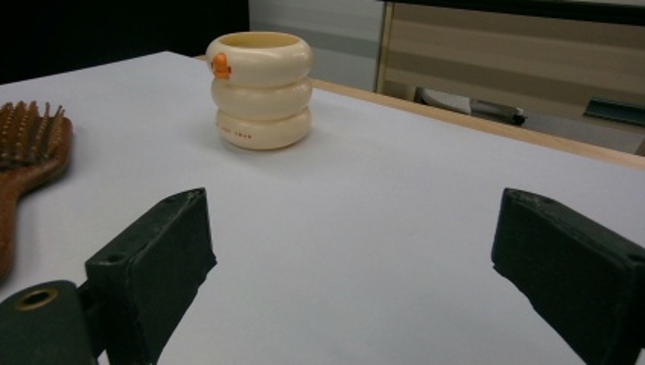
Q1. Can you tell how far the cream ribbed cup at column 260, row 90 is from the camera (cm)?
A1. Roughly 30.3cm.

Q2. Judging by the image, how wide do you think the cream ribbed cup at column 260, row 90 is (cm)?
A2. Best guess: 9.5cm.

